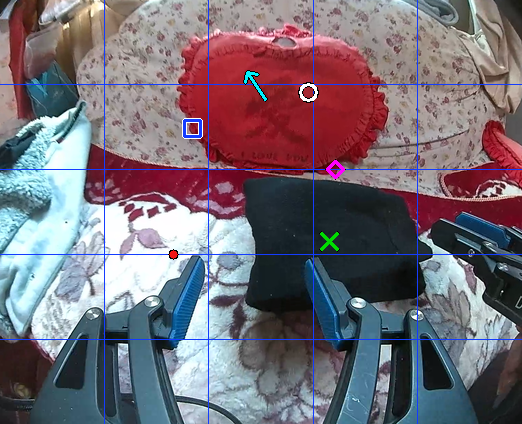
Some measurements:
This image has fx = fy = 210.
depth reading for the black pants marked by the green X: 0.20 m
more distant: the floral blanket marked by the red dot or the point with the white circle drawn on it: The point with the white circle drawn on it
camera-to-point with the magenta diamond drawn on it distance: 0.46 m
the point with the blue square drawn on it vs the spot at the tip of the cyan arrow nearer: The spot at the tip of the cyan arrow
